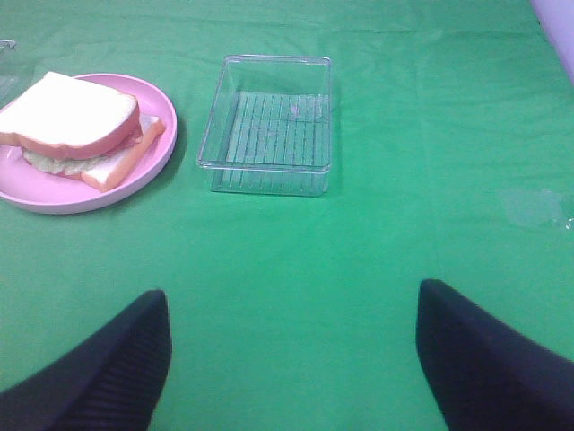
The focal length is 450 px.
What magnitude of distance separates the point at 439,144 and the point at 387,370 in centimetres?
27.6

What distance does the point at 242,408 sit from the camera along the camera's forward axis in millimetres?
332

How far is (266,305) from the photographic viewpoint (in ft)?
1.262

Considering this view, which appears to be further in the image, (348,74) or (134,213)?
(348,74)

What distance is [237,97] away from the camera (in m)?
0.572

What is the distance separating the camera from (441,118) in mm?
547

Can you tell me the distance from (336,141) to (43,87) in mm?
329

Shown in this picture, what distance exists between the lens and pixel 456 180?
48.0 centimetres

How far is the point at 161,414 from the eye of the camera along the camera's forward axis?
1.083 feet

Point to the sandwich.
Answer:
[78, 124]

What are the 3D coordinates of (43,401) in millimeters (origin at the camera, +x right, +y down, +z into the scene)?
(-37, 31, 69)

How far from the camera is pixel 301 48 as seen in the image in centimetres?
64.5

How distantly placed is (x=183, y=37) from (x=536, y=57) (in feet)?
1.652

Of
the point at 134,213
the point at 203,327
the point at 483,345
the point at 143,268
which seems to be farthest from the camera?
the point at 134,213

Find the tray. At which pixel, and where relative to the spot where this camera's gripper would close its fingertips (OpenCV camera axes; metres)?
(268, 124), offset (-0.023, -0.121, 0.418)

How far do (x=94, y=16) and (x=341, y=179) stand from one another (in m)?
0.492

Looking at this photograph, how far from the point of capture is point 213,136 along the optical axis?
0.495 m

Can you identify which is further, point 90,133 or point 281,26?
point 281,26

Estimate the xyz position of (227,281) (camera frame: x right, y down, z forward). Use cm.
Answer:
(-5.4, 7.3, 40.0)
